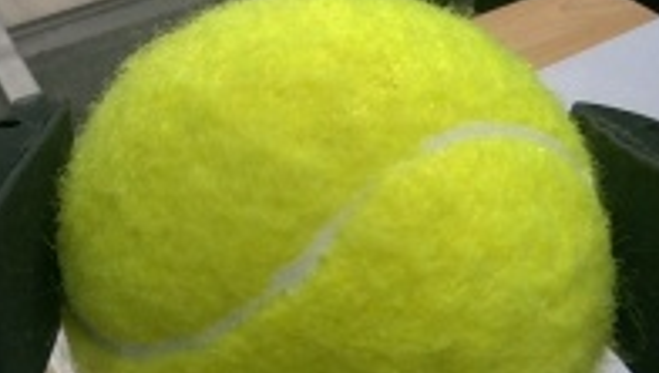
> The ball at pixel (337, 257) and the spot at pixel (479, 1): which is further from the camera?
Comparing the spot at pixel (479, 1) and the ball at pixel (337, 257), the more distant object is the spot at pixel (479, 1).
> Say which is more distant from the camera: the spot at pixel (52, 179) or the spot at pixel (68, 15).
Of the spot at pixel (52, 179) and the spot at pixel (68, 15), the one with the larger depth is the spot at pixel (68, 15).
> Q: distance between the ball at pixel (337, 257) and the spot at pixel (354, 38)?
From the ball at pixel (337, 257) to the spot at pixel (354, 38) it is 1.0 inches.
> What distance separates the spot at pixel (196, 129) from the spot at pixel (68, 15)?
The straight-line distance between the spot at pixel (196, 129) and the spot at pixel (68, 15) is 75.6 inches.
